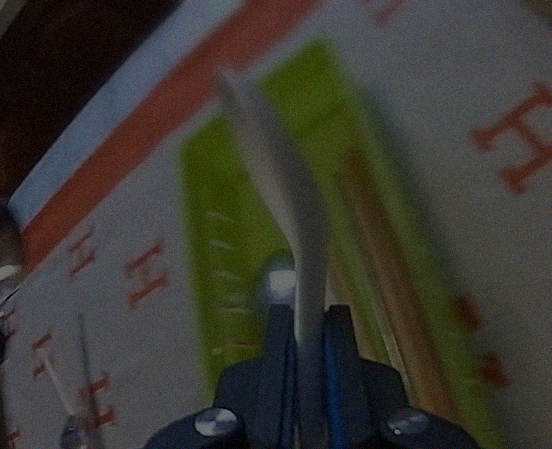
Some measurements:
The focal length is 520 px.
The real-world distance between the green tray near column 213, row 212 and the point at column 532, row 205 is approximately 18 cm.
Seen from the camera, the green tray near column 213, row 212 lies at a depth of 31 cm.
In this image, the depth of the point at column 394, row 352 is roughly 23 cm.
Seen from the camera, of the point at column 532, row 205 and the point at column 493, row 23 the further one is the point at column 493, row 23.
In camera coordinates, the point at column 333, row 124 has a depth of 30 cm.
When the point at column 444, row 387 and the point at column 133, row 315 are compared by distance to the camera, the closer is the point at column 444, row 387.
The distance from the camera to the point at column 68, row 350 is 42 cm.
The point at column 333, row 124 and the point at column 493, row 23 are 11 cm apart.
